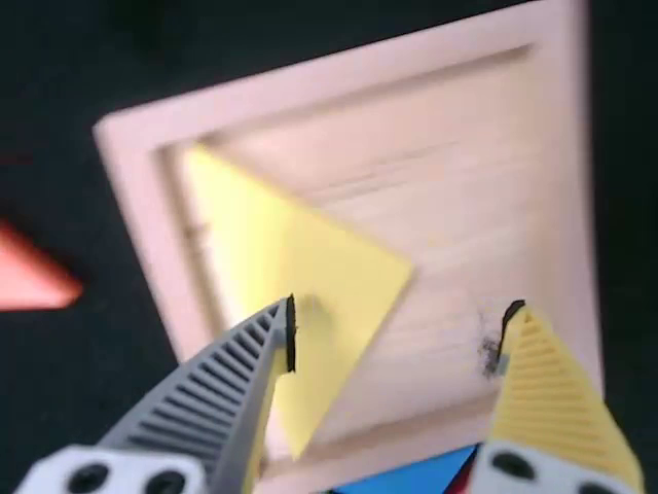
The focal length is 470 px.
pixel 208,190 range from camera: 125 mm
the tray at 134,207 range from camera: 121 mm
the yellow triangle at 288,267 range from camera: 133 mm
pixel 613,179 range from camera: 135 mm
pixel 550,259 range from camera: 140 mm
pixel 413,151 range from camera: 127 mm
